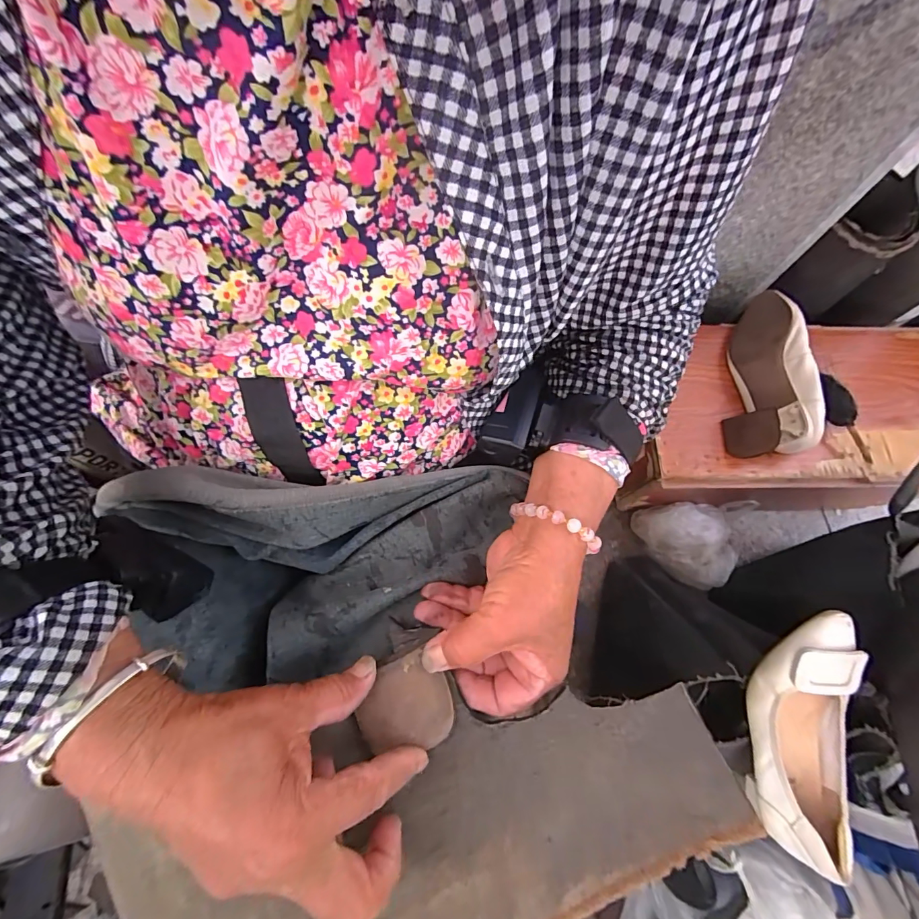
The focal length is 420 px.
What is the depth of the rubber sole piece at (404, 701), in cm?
24.6
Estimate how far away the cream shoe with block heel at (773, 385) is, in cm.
59.1
